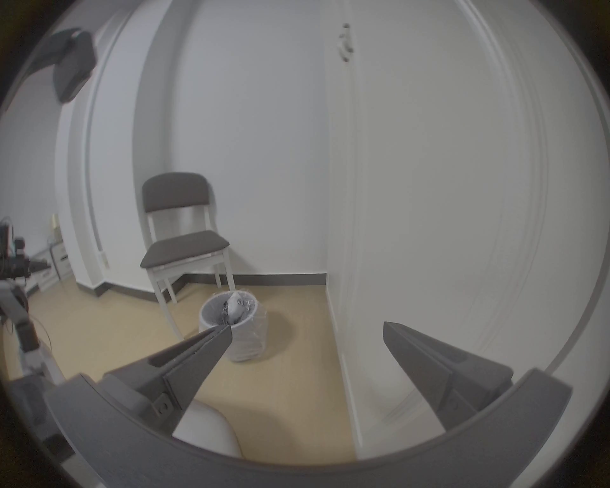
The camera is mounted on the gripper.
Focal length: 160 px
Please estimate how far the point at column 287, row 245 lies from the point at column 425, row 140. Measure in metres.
0.937 m
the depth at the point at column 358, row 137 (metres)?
0.306 m
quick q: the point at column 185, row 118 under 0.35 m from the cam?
no
